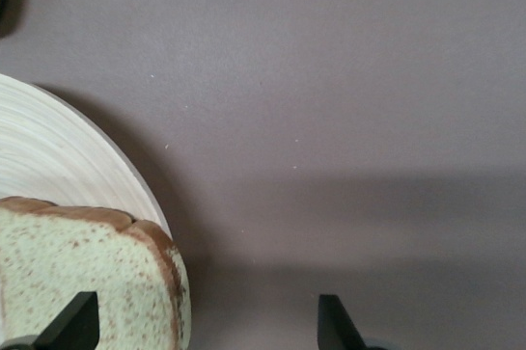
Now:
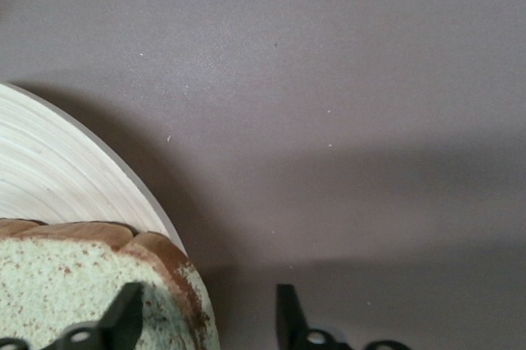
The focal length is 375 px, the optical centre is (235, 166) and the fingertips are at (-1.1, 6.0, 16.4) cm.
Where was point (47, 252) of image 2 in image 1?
[61, 227]
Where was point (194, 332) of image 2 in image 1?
[173, 299]
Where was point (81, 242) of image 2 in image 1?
[91, 222]
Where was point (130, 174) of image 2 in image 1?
[135, 172]
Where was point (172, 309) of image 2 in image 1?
[158, 280]
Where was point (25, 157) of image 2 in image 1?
[48, 149]
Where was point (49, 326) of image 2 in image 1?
[54, 288]
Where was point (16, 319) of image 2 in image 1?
[25, 281]
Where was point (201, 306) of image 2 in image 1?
[181, 281]
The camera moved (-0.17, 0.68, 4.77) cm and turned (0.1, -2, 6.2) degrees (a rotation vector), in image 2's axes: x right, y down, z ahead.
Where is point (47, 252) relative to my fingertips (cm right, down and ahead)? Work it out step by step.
In image 1: (61, 227)
Lens distortion: small
Corrected for the turn = (61, 227) rotated by (-0.1, 2, -6.2) degrees = (84, 244)
Disparity in x = 84 - 47 = 37 px
Pixels from centre = 84 - 235 = -151 px
Depth = (focal length * move right - pixels from centre * move ahead) / disparity = (375 * (-0.17) - (-151) * 4.77) / 37 = (-63.75 - (-720.27)) / 37 = 656.52 / 37 = 17.7 cm
Right of the camera = (x - centre x) * depth / focal length = (47 - 235) * 17.7 / 375 = -8.9 cm
Down from the camera = (y - centre y) * depth / focal length = (252 - 166) * 17.7 / 375 = 4.1 cm
Offset = (right, down, depth) - fingertips = (-8.9, 4.1, 17.7) - (-1.1, 6.0, 16.4) = (-7.8, -1.9, 1.3) cm
Would closing now pinch that exact spot? no
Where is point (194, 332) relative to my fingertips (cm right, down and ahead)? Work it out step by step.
In image 1: (173, 299)
Lens distortion: small
Corrected for the turn = (173, 299) rotated by (-0.1, 2, -6.2) degrees = (201, 304)
Disparity in y = 304 - 332 = -28 px
Pixels from centre = 304 - 166 = 138 px
Depth = (focal length * move down - pixels from centre * move ahead) / disparity = (375 * 0.68 - 138 * 4.77) / (-28) = (255 - 658.26) / (-28) = -403.26 / (-28) = 14.4 cm
Right of the camera = (x - centre x) * depth / focal length = (194 - 235) * 14.4 / 375 = -1.6 cm
Down from the camera = (y - centre y) * depth / focal length = (332 - 166) * 14.4 / 375 = 6.4 cm
Offset = (right, down, depth) - fingertips = (-1.6, 6.4, 14.4) - (-1.1, 6.0, 16.4) = (-0.5, 0.4, -2.0) cm
Would closing now pinch that exact spot? yes
